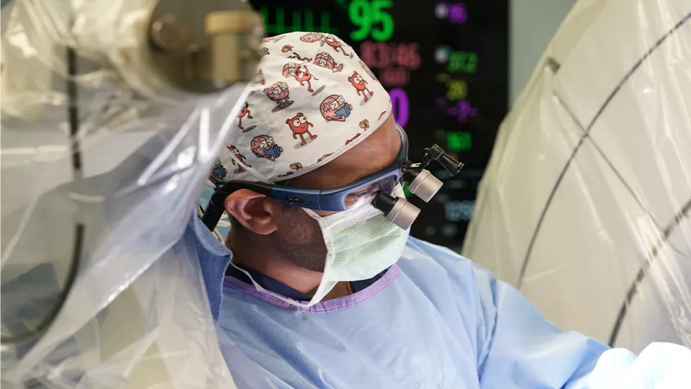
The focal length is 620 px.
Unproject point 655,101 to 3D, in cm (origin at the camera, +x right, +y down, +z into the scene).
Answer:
(50, -15, 100)

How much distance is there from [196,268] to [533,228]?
74cm

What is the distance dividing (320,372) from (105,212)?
44 cm

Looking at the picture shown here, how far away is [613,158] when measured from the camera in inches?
41.3

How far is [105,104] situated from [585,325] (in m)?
0.93

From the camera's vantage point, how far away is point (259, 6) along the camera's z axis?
1847mm

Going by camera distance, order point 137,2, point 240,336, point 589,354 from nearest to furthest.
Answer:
point 137,2
point 240,336
point 589,354

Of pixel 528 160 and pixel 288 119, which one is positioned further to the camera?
pixel 528 160

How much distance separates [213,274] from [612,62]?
775mm

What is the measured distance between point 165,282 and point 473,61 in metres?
1.65

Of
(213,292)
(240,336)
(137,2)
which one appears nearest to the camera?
(137,2)

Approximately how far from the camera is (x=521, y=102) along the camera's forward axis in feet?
4.33

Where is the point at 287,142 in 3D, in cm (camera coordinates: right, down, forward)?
(-8, -7, 84)

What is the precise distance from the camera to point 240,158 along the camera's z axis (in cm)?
87

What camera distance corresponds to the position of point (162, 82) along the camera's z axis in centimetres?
49

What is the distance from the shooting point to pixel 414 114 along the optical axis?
1.99 m

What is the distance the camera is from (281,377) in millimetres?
831

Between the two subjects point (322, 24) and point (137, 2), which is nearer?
point (137, 2)

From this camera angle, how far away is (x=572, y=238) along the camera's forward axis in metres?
1.10

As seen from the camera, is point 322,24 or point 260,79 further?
point 322,24

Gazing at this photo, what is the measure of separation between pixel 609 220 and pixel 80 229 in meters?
0.86

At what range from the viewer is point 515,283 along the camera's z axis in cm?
122

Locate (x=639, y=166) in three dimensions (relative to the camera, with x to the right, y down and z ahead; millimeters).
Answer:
(483, -47, 1016)
